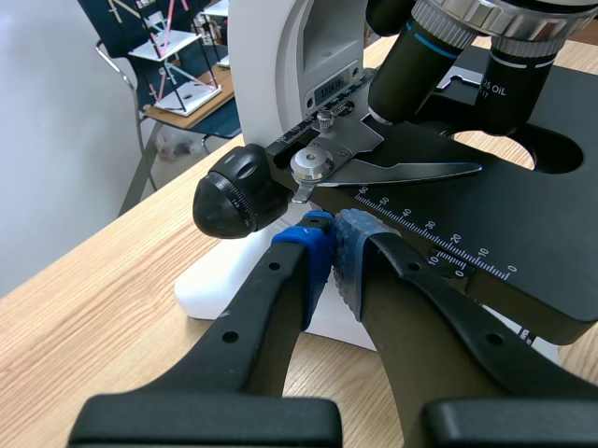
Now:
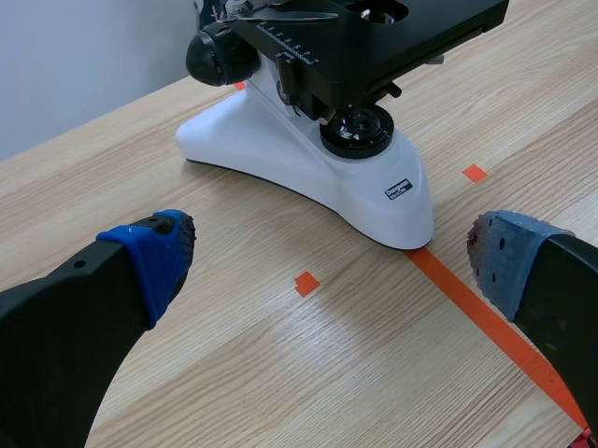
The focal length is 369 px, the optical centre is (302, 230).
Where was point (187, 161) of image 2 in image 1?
[190, 318]
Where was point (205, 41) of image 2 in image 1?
[219, 185]
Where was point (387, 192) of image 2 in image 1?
hidden
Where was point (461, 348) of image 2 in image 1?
out of view
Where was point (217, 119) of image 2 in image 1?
[232, 266]
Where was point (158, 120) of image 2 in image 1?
[134, 258]
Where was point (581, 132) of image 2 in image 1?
out of view
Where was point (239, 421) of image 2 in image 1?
out of view
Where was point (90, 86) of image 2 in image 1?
[17, 188]
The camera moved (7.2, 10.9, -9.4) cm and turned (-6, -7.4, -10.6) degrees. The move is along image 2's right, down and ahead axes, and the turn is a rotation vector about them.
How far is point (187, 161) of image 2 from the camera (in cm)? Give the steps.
Same point in image 1: (190, 318)
Lens distortion: small
Corrected for the turn = (190, 318) rotated by (6, 7.4, 10.6) degrees = (232, 259)
Parallax in y = 259 - 161 = 98 px
Pixels from centre = 259 - 230 = 29 px
Depth = (focal length * move down - pixels from centre * move ahead) / parallax = (369 * 10.9 - 29 * (-9.4)) / 98 = (4022.1 - (-272.6)) / 98 = 4294.7 / 98 = 43.8 cm
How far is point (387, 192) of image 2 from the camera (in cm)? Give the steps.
Same point in image 1: hidden, so can't triangulate
Estimated depth ~ 31.0 cm
